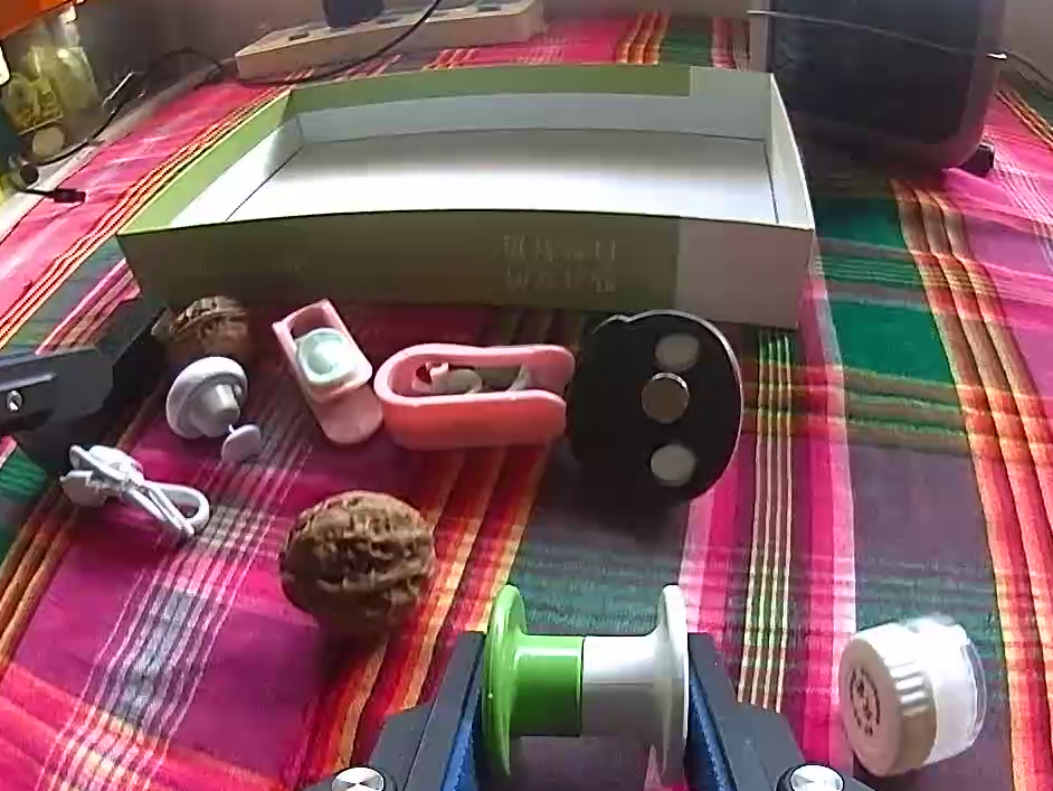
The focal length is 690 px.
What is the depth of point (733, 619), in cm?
13.9
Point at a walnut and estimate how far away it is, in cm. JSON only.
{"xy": [356, 559], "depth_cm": 12.4}
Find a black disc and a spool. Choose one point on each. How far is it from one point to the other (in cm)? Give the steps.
Black disc: pixel (653, 393), depth: about 14.8 cm
Spool: pixel (541, 686), depth: about 10.0 cm
Offset in the image plane: about 5.4 cm
Depth offset = 14.8 - 10.0 = 4.8 cm
Distance = sqrt(offset in the image plane^2 + depth offset^2) = sqrt(5.4^2 + 4.8^2) = 7.2 cm
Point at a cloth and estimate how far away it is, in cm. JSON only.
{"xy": [1026, 418], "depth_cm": 17.0}
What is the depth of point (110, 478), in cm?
15.7
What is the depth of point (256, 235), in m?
0.20
